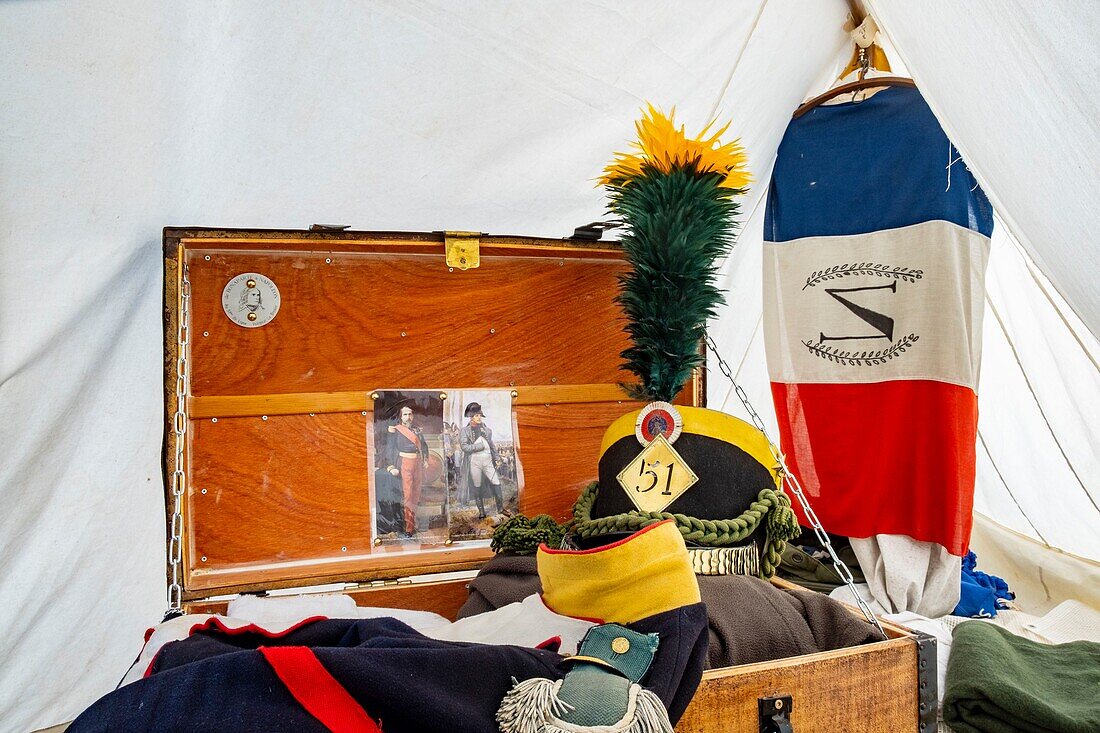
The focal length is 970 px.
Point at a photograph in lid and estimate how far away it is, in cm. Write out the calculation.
Position in the image: (481, 461)
Opposite edges: (481, 390), (482, 538)
Span in pixels = √((482 - 481)² + (538 - 390)²) = 148 px
True span ≈ 23.4 cm
Distance from the camera = focal length × true span / span in pixels = 970 × 23.4 / 148 = 153.4 cm
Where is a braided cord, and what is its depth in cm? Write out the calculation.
Position in the image: (701, 528)
Opposite edges: (573, 515), (798, 531)
Span in pixels = √((798 - 573)² + (531 - 515)²) = 226 px
True span ≈ 29.8 cm
Distance from the camera = focal length × true span / span in pixels = 970 × 29.8 / 226 = 127.9 cm
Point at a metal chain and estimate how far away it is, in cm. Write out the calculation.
Position in the image: (179, 444)
Opposite edges: (173, 612), (186, 265)
Span in pixels = √((186 - 173)² + (612 - 265)²) = 347 px
True span ≈ 47.6 cm
Distance from the camera = focal length × true span / span in pixels = 970 × 47.6 / 347 = 133.1 cm
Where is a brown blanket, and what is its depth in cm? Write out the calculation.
Position in the image: (729, 614)
Opposite edges: (472, 581), (875, 634)
Span in pixels = √((875 - 472)² + (634 - 581)²) = 406 px
True span ≈ 48.2 cm
Distance from the camera = focal length × true span / span in pixels = 970 × 48.2 / 406 = 115.2 cm
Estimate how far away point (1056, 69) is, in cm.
109.9
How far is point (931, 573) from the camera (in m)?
1.62
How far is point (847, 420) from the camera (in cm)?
172.0
